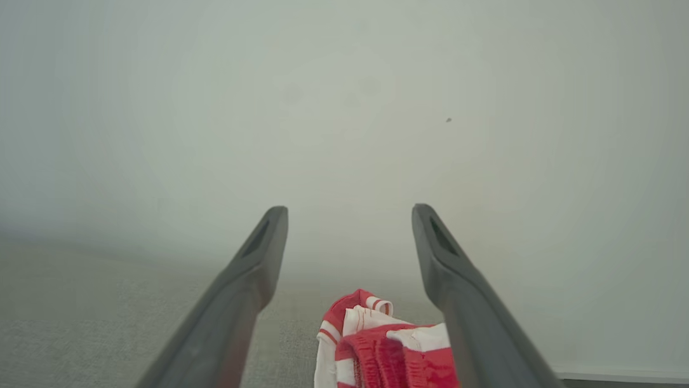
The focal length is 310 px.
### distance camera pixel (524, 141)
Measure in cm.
I'd say 42.1 centimetres.

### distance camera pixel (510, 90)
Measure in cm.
I'd say 39.4 centimetres.

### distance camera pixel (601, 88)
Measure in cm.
I'd say 38.9 centimetres.

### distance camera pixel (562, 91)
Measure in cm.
I'd say 39.3 centimetres.

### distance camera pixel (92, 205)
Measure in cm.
I'd say 47.1 centimetres.

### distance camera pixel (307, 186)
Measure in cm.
I'd say 45.4 centimetres.

